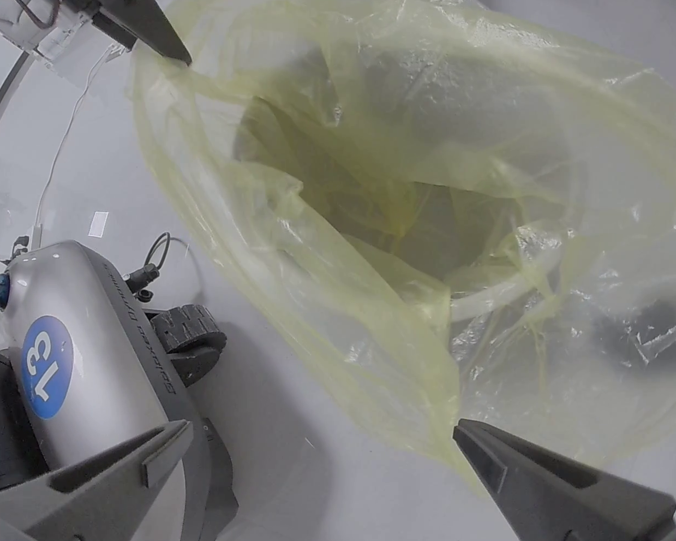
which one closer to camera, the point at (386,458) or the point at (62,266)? point at (62,266)
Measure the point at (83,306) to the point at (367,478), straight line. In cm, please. 39.8
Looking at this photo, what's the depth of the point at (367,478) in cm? 32.8
